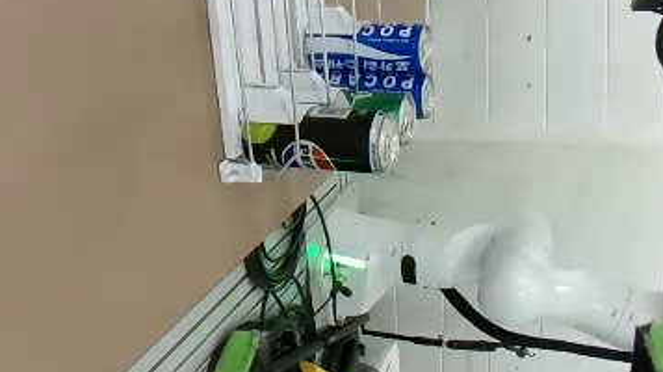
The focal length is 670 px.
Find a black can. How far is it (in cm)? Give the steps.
Position in the image: (344, 140)
Opposite edges: (247, 139), (398, 139)
Span in the image = 398 − 247 = 151 px
Real span ≈ 13.3 cm
Distance = focal length × real span / span in the image = 670 × 13.3 / 151 = 59.0 cm
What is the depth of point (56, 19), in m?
0.402
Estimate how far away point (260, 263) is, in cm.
96.3
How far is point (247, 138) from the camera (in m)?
0.601
